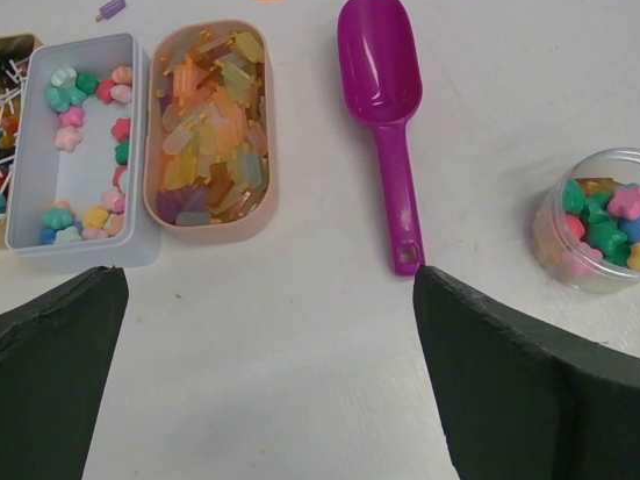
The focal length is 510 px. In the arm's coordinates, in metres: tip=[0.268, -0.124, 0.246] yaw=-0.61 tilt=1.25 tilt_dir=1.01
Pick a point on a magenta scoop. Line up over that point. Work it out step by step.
Magenta scoop: at (375, 42)
Going straight down, the gripper lands at: (317, 359)
Gap right in the image ≈ 0.054 m
Gap up in the image ≈ 0.233 m
Image right, in the arm's axes = (cos(yaw), sin(yaw)) = (cos(-0.61), sin(-0.61)) = (0.820, -0.573)
Image up, in the arm's axes = (-sin(yaw), cos(yaw)) = (0.573, 0.820)
Move = gap right × image right + gap up × image up = 0.054 × (0.820, -0.573) + 0.233 × (0.573, 0.820) = (0.178, 0.160) m
Goal = tip + move = (0.268, -0.124) + (0.178, 0.160) = (0.446, 0.036) m
Length of the move = √(0.178² + 0.160²) = 0.239 m
Already lined up (within 0.02 m)? 0.239 ≥ 0.02, so no
